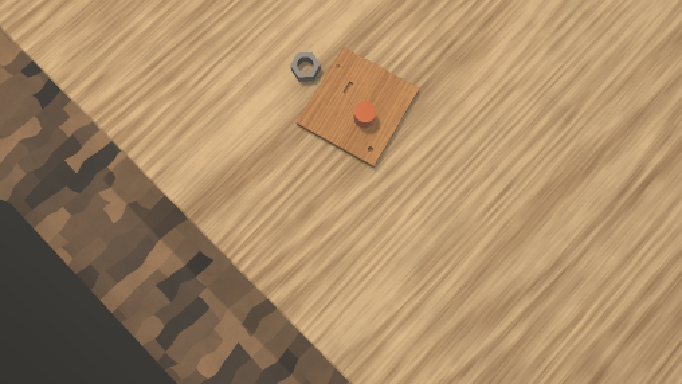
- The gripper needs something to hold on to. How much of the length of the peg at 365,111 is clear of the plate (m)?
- around 0.024 m
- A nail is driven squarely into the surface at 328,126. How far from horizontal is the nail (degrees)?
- around 90 deg
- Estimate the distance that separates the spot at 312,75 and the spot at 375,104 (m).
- around 0.085 m
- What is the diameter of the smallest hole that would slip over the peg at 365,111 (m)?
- around 0.026 m
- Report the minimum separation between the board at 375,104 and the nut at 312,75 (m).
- around 0.011 m
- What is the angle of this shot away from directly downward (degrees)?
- around 11 deg
